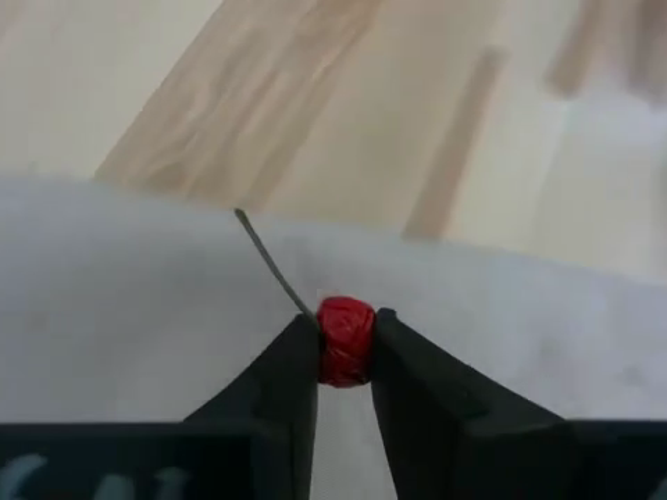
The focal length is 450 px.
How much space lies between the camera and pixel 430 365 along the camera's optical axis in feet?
0.255

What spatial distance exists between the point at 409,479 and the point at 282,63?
13.2 centimetres

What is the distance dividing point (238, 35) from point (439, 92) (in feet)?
0.255

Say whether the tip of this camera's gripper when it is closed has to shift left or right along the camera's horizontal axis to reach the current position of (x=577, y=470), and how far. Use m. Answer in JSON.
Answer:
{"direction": "right", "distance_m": 0.018}

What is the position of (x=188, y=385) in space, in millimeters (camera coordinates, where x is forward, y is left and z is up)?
(107, 35, -33)

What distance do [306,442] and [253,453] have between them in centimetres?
3.8

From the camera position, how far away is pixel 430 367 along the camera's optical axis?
7.7 cm

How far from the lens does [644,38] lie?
0.741 feet

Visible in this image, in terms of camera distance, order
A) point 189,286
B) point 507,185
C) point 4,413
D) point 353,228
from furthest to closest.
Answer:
1. point 507,185
2. point 353,228
3. point 189,286
4. point 4,413

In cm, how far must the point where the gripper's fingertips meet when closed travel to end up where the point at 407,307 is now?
3.2

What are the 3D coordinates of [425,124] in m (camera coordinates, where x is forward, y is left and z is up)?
(0.170, -0.034, 0.046)

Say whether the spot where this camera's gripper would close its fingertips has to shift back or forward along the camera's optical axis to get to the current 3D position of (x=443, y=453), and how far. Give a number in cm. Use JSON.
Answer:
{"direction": "back", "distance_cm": 4.7}

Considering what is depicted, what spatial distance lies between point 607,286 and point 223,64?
6.59 inches

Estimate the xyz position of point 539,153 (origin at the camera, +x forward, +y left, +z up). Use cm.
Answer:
(18.7, -8.2, 3.9)

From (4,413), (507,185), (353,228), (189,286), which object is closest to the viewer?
(4,413)

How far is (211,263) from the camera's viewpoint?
0.120 m

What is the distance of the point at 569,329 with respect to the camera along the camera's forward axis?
156 mm

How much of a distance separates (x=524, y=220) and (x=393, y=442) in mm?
120

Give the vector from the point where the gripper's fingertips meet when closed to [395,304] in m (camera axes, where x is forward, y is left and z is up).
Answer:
(0.024, -0.016, 0.004)

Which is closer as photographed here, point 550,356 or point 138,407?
point 138,407

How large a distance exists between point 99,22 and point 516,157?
15.5cm

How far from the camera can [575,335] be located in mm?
157

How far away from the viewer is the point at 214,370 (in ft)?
0.359

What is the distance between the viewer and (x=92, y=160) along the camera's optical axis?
12.4cm

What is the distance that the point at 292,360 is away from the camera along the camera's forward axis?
7.8 centimetres

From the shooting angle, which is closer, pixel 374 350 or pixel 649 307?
pixel 374 350

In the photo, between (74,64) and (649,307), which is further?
(649,307)
